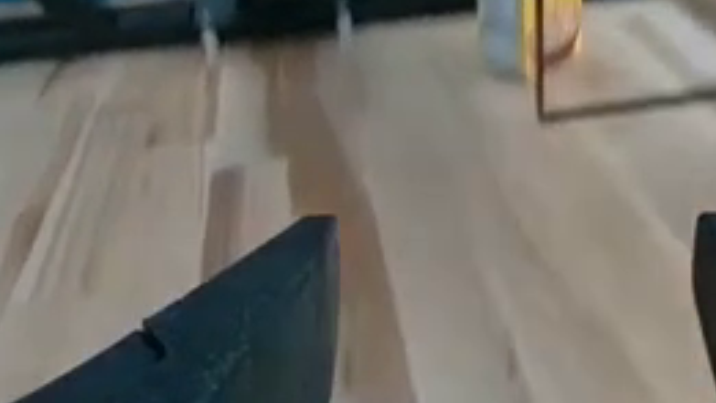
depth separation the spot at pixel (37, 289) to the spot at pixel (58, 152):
13 centimeters.
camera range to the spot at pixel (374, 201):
49 centimeters.
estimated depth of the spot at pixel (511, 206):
47 centimeters.
